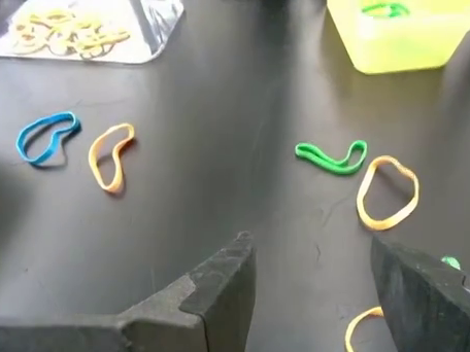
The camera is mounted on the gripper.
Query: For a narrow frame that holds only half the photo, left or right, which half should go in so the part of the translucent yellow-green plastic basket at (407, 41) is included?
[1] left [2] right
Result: 2
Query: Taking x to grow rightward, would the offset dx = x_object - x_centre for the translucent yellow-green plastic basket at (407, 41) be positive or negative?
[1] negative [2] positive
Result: 2
